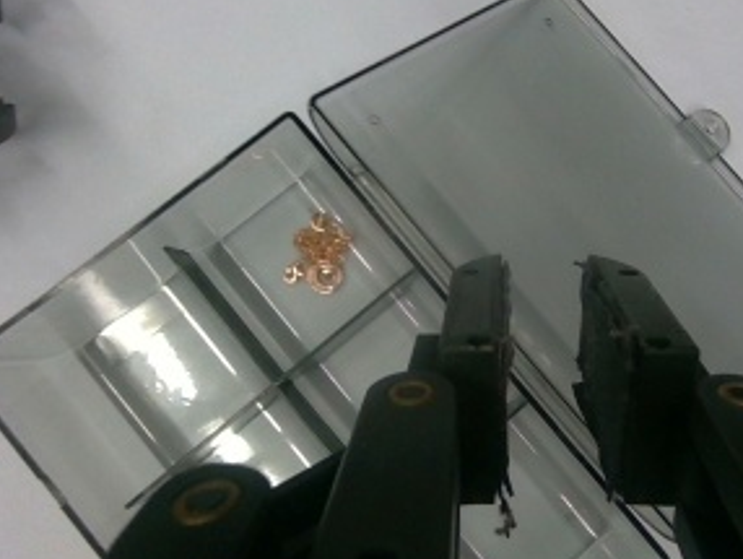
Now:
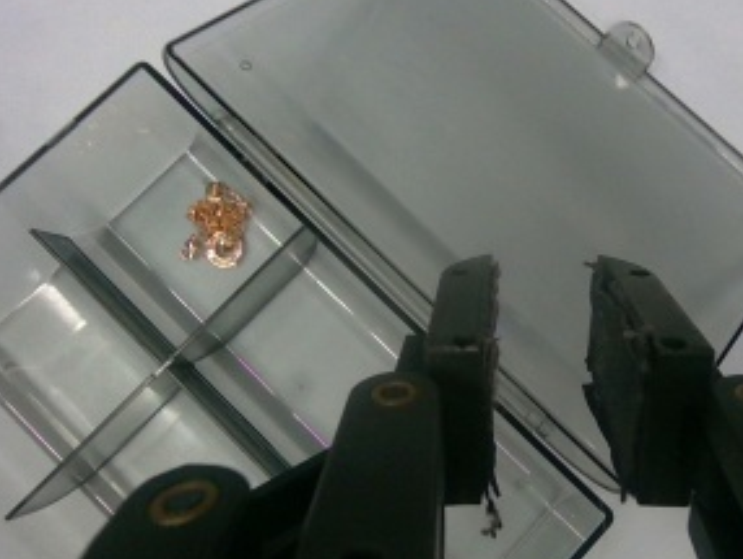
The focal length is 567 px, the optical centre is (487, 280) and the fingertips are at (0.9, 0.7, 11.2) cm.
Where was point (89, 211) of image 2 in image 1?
[206, 230]
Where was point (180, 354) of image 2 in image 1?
[287, 375]
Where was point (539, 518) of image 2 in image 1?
[586, 548]
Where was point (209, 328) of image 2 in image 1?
[314, 352]
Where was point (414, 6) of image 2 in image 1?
[517, 72]
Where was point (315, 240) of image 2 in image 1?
[412, 279]
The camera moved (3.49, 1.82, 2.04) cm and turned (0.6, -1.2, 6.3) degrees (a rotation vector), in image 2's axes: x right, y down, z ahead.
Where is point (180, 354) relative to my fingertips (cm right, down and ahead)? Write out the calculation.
In image 1: (287, 375)
Lens distortion: small
Without the rotation = (287, 375) rotated by (-0.6, 1.2, -6.3) degrees = (312, 401)
Disparity in x = 312 - 180 = 132 px
Pixels from centre = 312 - 487 = -175 px
Depth = (focal length * move right - pixels from centre * move ahead) / disparity = (567 * 3.49 - (-175) * 2.04) / 132 = (1978.83 - (-357)) / 132 = 2335.83 / 132 = 17.7 cm
Right of the camera = (x - centre x) * depth / focal length = (180 - 487) * 17.7 / 567 = -9.6 cm
Down from the camera = (y - centre y) * depth / focal length = (354 - 280) * 17.7 / 567 = 2.3 cm
From the fingertips = (right, down, depth) - fingertips = (-9.6, 2.3, 17.7) - (0.9, 0.7, 11.2) = (-10.5, 1.6, 6.5) cm
Between the fingers? no
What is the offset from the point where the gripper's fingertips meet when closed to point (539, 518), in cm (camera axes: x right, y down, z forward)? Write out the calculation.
In image 1: (586, 548)
Lens distortion: small
Without the rotation = (586, 548) rotated by (-0.6, 1.2, -6.3) degrees = (628, 543)
Disparity in x = 628 - 539 = 89 px
Pixels from centre = 628 - 487 = 141 px
Depth = (focal length * move right - pixels from centre * move ahead) / disparity = (567 * 3.49 - 141 * 2.04) / 89 = (1978.83 - 287.64) / 89 = 1691.19 / 89 = 19.0 cm
Right of the camera = (x - centre x) * depth / focal length = (539 - 487) * 19.0 / 567 = 1.7 cm
Down from the camera = (y - centre y) * depth / focal length = (518 - 280) * 19.0 / 567 = 8.0 cm
From the fingertips = (right, down, depth) - fingertips = (1.7, 8.0, 19.0) - (0.9, 0.7, 11.2) = (0.8, 7.3, 7.8) cm
Between the fingers? no
